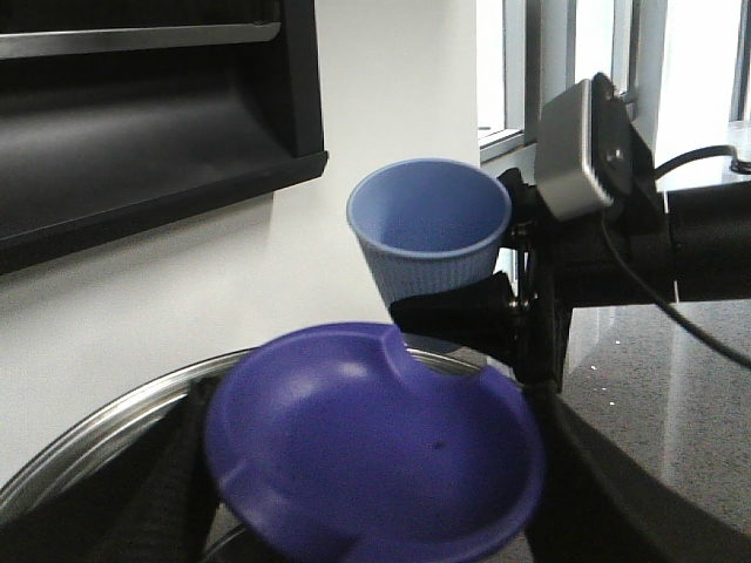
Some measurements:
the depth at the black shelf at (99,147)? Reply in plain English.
The z-distance from the camera to the black shelf at (99,147) is 402 mm.
